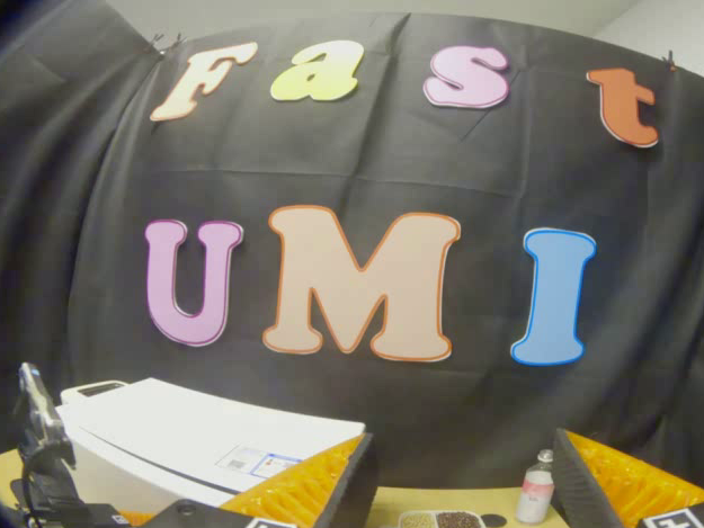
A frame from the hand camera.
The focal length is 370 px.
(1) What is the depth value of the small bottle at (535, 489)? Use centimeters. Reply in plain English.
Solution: It's 46.3 cm away.
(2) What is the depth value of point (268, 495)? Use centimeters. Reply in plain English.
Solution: It's 9.4 cm away.
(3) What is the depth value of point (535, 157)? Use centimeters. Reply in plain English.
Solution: It's 64.0 cm away.
